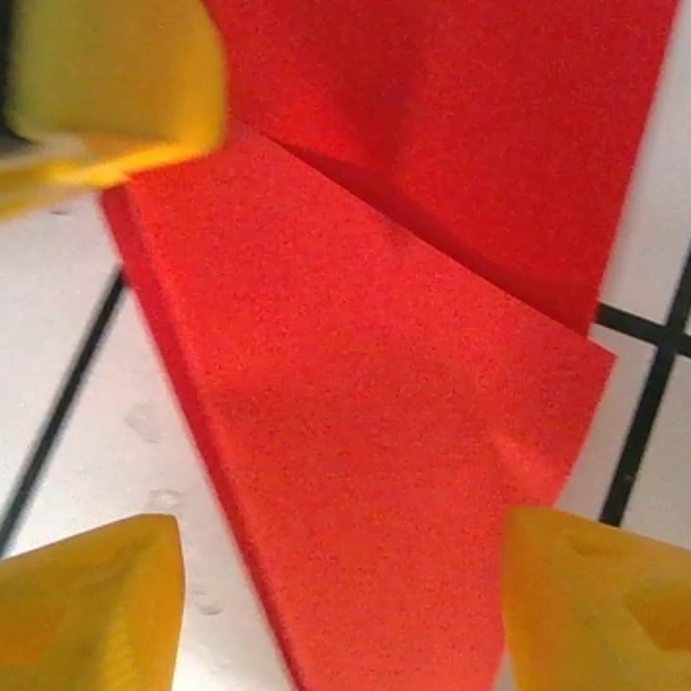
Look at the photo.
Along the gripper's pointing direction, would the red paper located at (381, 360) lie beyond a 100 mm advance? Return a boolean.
false
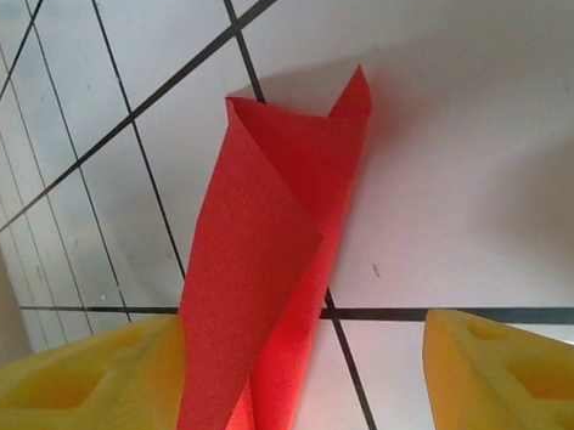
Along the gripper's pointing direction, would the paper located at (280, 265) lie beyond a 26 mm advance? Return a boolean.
true
